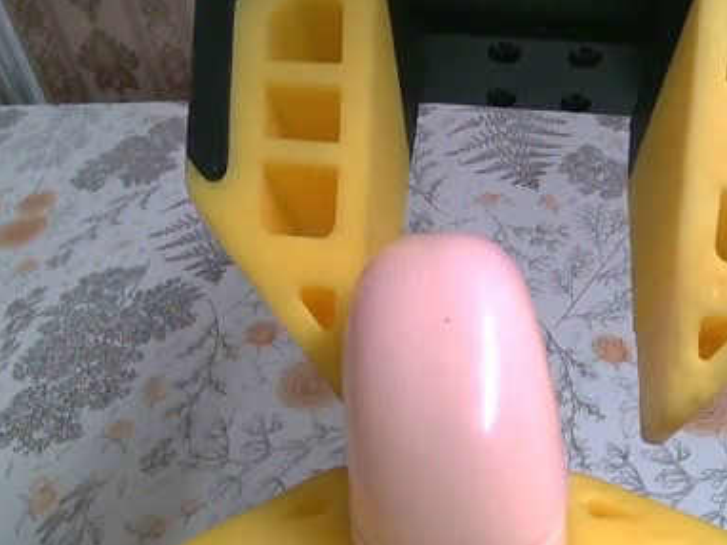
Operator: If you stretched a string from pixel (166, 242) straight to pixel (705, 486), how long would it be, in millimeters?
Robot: About 388mm
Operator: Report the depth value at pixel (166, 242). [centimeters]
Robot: About 54.7cm
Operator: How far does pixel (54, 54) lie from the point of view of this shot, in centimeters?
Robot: About 80.5cm
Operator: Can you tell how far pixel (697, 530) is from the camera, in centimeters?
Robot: About 7.0cm
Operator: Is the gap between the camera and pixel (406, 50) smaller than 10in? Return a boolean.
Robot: True
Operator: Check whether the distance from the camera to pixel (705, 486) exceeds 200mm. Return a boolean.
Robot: True
